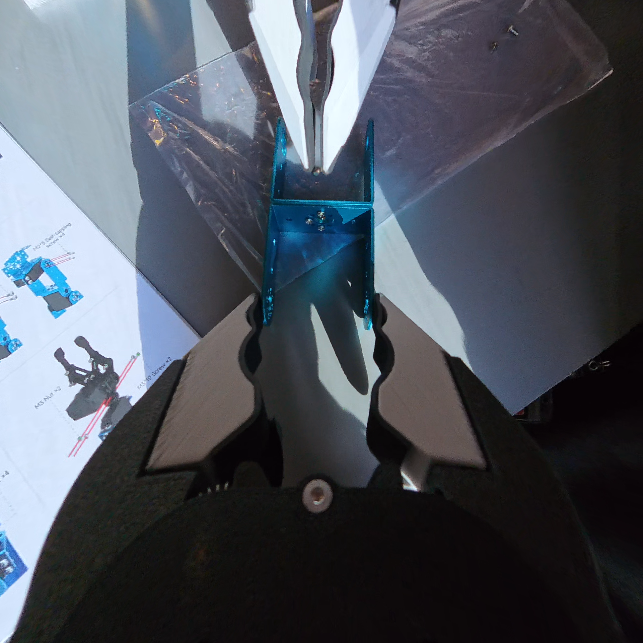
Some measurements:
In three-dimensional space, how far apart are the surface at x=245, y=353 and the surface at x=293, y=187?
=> 5.0 inches
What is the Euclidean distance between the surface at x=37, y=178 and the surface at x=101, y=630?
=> 9.7 inches
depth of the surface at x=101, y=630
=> 1.5 inches
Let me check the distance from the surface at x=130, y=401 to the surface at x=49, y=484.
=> 2.0 inches
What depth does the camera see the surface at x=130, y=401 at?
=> 5.7 inches
